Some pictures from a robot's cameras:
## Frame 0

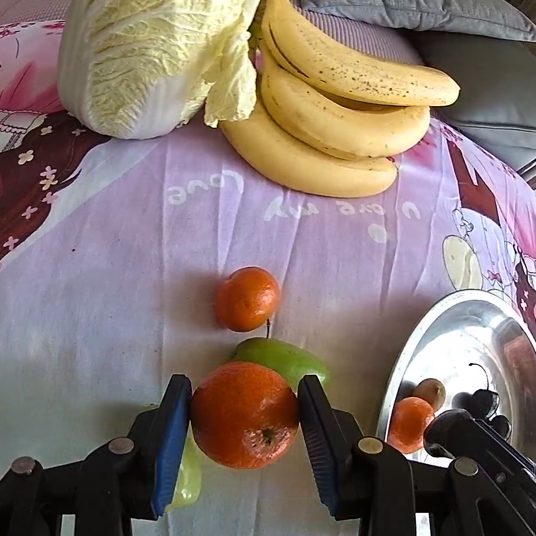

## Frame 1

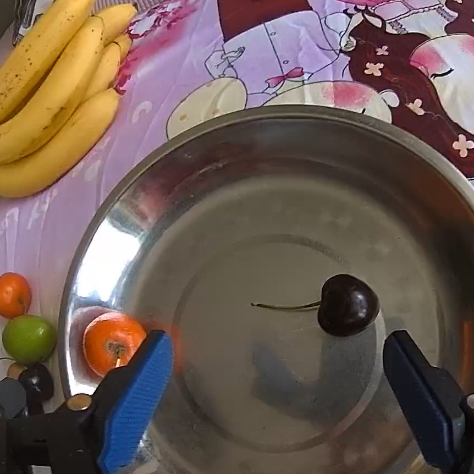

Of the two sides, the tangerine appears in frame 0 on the right.
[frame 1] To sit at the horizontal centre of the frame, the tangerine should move right.
